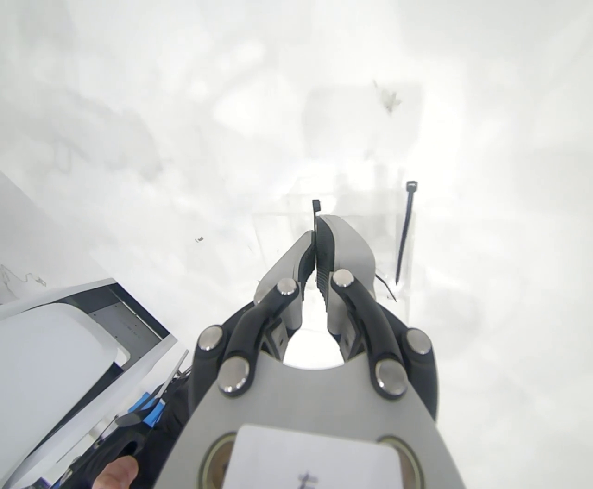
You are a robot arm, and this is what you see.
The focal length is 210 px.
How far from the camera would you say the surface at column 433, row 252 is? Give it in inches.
5.6 in.

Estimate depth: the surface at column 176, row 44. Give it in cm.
14.4 cm.

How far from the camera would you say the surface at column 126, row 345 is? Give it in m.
0.548 m.

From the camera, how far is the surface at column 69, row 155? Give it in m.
0.230 m.

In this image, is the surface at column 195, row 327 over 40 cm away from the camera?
No.

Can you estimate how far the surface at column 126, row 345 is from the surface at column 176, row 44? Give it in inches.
28.3 in.

